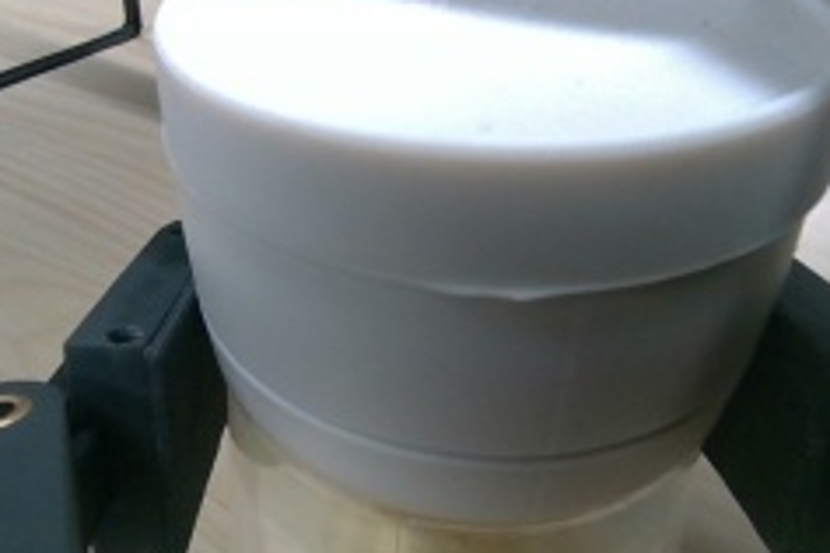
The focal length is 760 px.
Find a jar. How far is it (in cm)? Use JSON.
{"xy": [499, 211], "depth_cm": 5.4}
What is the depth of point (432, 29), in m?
0.070
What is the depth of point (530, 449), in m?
0.066
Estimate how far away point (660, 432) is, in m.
0.070
